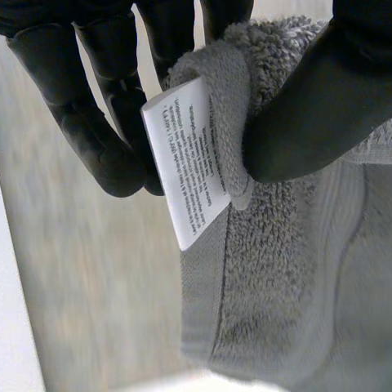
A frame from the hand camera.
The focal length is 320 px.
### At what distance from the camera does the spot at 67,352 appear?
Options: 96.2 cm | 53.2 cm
53.2 cm

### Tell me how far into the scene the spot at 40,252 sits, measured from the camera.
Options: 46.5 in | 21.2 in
21.2 in

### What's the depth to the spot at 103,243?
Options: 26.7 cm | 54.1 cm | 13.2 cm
54.1 cm

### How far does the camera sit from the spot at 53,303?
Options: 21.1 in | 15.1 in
21.1 in

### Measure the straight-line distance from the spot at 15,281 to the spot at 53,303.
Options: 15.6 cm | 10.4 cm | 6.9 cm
6.9 cm

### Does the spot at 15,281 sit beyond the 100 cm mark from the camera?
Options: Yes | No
No

